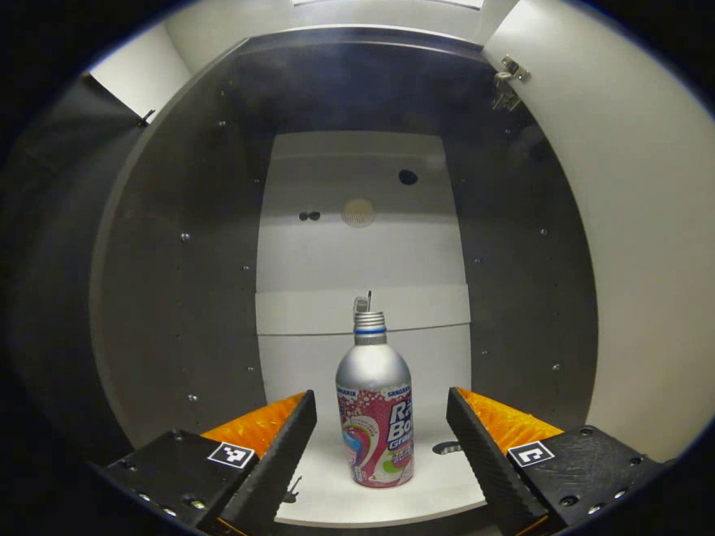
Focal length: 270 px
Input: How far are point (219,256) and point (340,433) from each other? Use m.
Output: 0.307 m
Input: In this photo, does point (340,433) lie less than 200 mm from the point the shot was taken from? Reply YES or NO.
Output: NO
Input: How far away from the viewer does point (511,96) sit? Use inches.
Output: 8.3 in
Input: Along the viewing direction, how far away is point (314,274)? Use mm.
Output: 390 mm
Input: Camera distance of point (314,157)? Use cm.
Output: 43.3 cm
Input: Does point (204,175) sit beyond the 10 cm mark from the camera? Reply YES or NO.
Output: YES
